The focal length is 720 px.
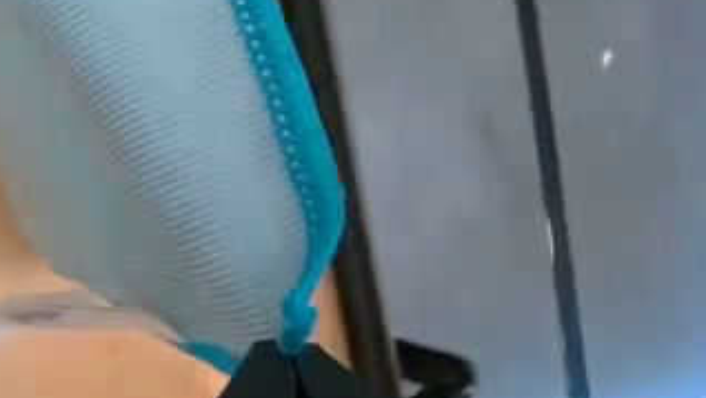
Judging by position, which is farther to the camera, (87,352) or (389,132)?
(389,132)

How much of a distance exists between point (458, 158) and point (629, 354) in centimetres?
86.8

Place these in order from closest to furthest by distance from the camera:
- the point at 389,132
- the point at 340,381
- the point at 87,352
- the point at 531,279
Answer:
the point at 340,381 → the point at 87,352 → the point at 389,132 → the point at 531,279

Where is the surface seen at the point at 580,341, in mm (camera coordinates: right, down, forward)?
(587, 380, 1982)

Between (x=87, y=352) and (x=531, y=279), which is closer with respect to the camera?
(x=87, y=352)

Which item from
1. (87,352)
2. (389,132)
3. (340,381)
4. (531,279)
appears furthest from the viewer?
(531,279)

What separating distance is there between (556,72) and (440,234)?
54.0 cm

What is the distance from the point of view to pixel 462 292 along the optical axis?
170.3cm

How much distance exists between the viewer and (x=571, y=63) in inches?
75.88

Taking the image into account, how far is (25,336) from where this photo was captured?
326mm

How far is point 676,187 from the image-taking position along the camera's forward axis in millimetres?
2223

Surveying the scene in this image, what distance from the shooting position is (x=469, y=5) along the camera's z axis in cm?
169.8

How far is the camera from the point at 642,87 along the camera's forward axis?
2112 millimetres

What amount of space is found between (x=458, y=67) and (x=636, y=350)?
1023 millimetres

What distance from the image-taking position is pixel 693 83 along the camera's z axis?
2.26 m

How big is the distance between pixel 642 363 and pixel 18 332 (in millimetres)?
2123

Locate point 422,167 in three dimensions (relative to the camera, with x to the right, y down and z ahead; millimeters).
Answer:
(142, -64, 1613)

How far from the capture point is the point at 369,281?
448mm

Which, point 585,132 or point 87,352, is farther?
point 585,132

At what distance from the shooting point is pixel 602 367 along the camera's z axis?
205.2cm

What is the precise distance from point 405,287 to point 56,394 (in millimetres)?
1282

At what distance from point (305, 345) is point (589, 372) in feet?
6.76

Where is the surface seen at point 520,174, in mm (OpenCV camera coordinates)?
(388, -53, 1817)
